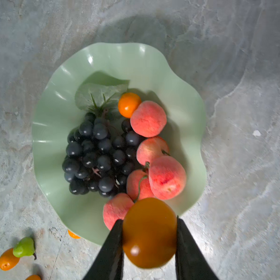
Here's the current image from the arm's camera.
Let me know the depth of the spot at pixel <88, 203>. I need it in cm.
Approximately 22.4 cm

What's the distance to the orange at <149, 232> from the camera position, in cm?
Approximately 7.8 cm

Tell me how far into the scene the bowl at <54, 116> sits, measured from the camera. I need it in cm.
Approximately 22.3 cm

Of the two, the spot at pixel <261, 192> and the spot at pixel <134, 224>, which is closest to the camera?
The spot at pixel <134, 224>

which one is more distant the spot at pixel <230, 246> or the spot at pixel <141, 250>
The spot at pixel <230, 246>

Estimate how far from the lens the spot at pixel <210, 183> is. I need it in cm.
Approximately 20.9 cm

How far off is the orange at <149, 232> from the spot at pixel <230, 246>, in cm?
Approximately 19.5 cm

